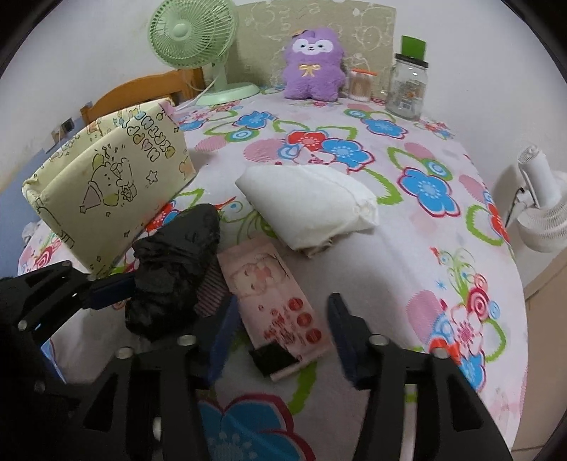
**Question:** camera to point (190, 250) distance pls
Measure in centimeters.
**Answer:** Approx. 12.5 cm.

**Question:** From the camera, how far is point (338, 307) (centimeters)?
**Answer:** Approx. 10.0 cm.

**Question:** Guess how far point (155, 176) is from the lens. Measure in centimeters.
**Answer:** Approx. 17.2 cm.

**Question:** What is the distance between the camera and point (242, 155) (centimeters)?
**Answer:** Approx. 24.8 cm.

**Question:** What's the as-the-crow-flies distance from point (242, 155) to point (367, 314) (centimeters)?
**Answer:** Approx. 22.0 cm.

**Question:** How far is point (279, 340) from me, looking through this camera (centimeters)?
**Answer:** Approx. 11.3 cm.

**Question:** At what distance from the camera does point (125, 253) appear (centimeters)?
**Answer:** Approx. 16.4 cm.

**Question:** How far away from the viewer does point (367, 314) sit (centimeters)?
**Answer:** Approx. 12.5 cm.

